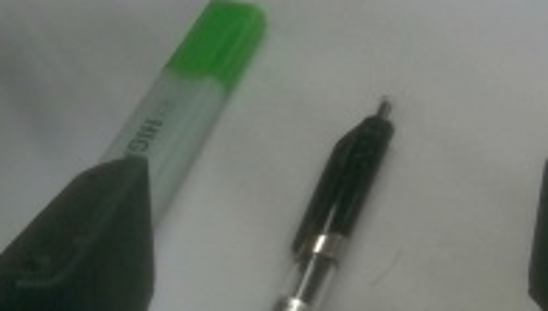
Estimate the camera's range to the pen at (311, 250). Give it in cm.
17
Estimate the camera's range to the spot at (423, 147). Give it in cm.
19
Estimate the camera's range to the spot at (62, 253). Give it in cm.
7
